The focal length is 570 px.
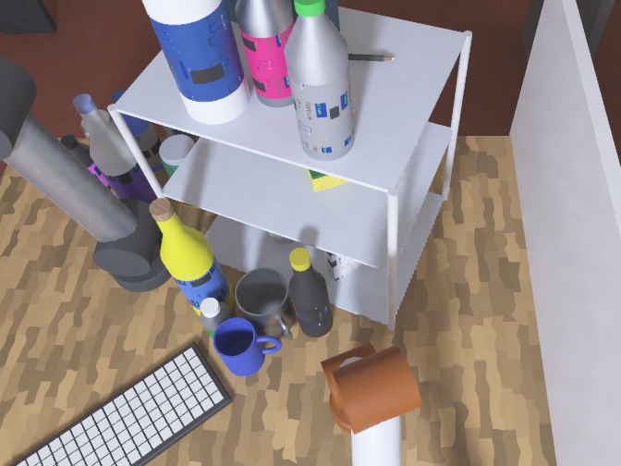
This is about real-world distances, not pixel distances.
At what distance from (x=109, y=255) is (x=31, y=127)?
0.27 m

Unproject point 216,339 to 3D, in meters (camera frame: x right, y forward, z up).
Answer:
(-0.152, 0.936, -0.174)

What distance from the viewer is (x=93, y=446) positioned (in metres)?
0.93

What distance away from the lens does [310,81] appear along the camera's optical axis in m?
0.60

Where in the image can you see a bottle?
(320, 82)

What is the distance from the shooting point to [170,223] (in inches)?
32.58

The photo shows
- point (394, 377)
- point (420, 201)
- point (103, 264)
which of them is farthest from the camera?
point (103, 264)

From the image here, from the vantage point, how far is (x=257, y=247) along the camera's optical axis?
1.11 meters

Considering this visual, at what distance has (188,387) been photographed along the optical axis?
3.161 ft

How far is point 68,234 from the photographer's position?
3.893 feet

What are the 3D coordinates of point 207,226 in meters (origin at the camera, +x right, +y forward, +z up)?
(-0.207, 1.157, 0.012)

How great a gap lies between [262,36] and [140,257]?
49.1cm

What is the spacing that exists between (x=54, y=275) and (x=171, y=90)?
20.99 inches

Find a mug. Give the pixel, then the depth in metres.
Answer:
(237, 341), 1.009 metres

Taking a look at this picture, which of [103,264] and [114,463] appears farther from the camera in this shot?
[103,264]

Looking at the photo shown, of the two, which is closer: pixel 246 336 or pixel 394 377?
pixel 394 377

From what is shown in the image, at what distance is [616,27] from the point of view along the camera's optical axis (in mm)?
2440

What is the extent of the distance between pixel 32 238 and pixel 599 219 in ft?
3.46

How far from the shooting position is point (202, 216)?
1173 millimetres
